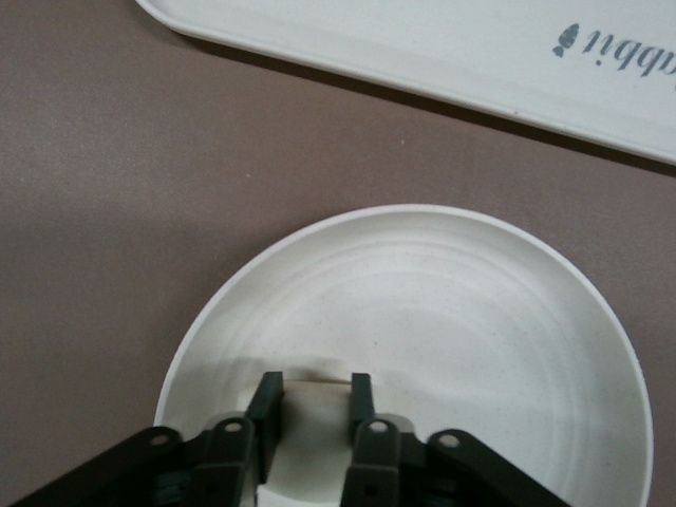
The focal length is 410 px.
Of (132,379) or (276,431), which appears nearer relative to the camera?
(276,431)

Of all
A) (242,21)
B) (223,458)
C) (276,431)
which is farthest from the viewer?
(242,21)

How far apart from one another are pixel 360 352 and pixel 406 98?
110 millimetres

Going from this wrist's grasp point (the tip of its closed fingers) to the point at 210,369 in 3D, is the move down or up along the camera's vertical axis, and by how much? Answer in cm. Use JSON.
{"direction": "up", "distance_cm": 1.9}

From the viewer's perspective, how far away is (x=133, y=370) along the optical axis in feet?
0.568

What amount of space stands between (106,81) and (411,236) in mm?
142

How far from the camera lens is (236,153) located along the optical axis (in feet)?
0.568

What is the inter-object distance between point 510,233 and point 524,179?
0.039m

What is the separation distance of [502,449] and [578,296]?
0.073m

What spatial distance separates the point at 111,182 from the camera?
170 millimetres

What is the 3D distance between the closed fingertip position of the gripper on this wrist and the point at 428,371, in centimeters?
5.0

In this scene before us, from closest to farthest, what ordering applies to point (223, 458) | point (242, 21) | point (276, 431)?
point (223, 458), point (276, 431), point (242, 21)

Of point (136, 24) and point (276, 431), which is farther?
point (136, 24)

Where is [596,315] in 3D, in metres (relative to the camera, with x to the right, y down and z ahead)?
(0.102, 0.023, 0.162)

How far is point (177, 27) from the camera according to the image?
165 millimetres

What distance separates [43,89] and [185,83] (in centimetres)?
5.8

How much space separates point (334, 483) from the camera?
0.137m

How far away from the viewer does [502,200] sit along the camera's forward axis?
18.0cm

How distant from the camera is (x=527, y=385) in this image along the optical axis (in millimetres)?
174

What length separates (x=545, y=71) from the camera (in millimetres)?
176

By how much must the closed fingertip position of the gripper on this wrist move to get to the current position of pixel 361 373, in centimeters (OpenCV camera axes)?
(1.9, -1.3, 0.9)

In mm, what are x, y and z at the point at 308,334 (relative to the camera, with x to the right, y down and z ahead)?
(-13, 32, 170)

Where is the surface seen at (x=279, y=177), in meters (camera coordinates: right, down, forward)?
(-0.026, -0.034, 0.175)

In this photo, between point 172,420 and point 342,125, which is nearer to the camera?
point 172,420

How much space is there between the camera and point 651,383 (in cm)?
18.7

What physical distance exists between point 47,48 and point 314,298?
5.94 inches

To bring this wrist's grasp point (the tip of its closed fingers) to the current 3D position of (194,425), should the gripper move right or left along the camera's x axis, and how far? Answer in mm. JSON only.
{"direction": "left", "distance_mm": 47}
